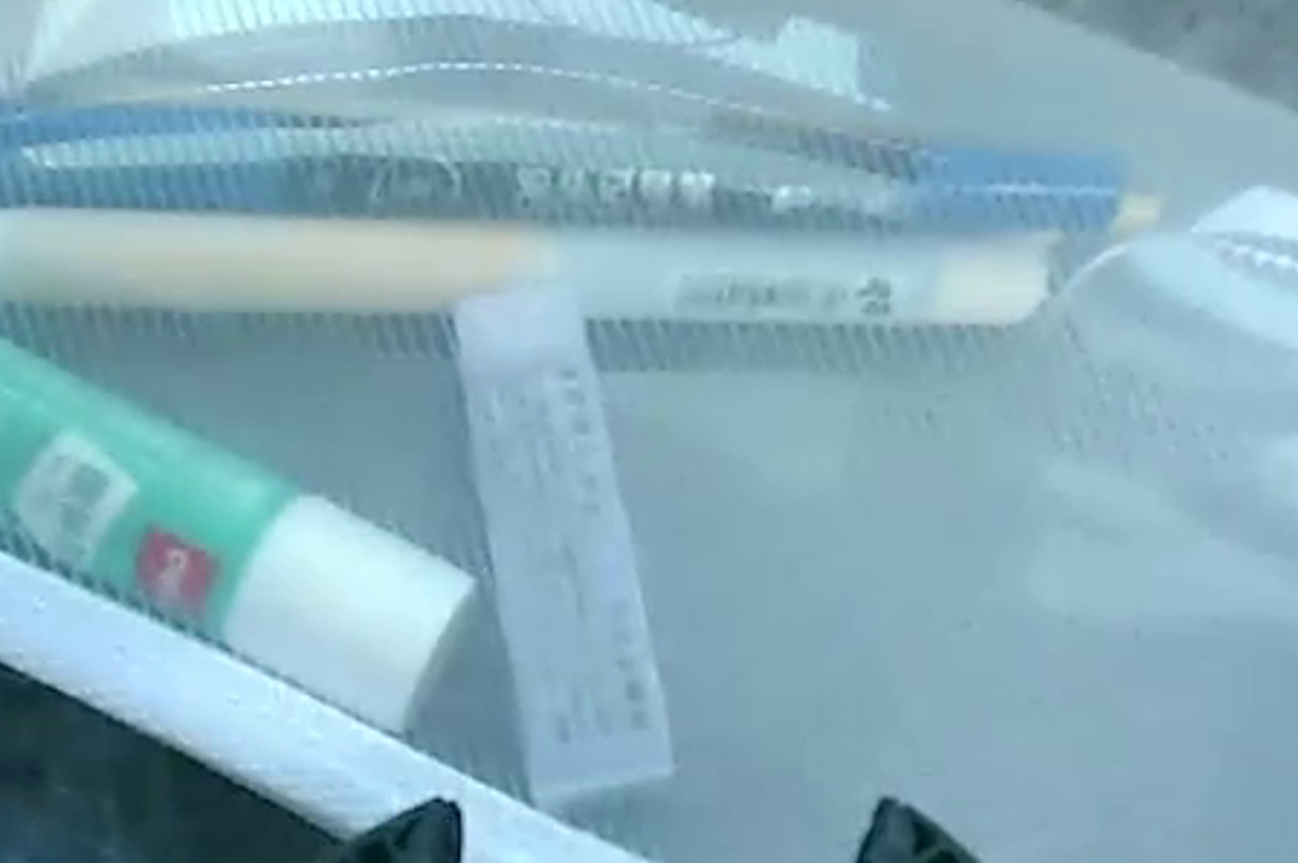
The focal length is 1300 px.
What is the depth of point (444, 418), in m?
0.168
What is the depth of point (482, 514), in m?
0.165
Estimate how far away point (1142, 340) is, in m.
0.178
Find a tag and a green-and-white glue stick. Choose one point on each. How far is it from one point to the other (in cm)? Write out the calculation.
Tag: at (566, 569), depth ≈ 16.4 cm
Green-and-white glue stick: at (320, 598), depth ≈ 14.2 cm
Gap across the image ≈ 2.7 cm
Depth gap = 16.4 - 14.2 = 2.2 cm
Straight-line distance = sqrt(gap across the image^2 + depth gap^2) = sqrt(2.7^2 + 2.2^2) = 3.5 cm
